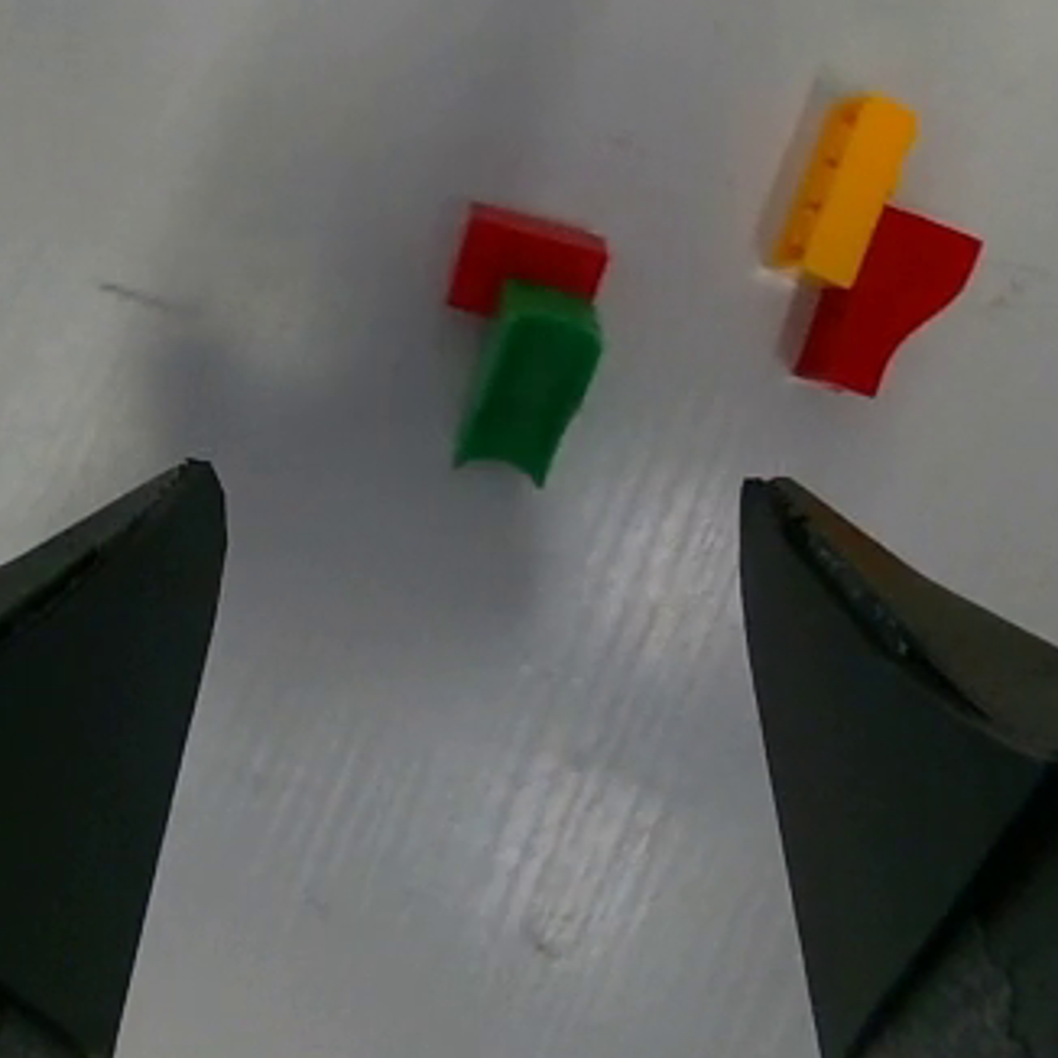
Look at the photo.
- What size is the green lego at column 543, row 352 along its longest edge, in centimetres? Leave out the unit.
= 2.9
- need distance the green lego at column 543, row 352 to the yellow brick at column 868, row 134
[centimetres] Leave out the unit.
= 6.6
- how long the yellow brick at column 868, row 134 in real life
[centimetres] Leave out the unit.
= 3.2
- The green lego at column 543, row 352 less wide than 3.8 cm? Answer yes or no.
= yes
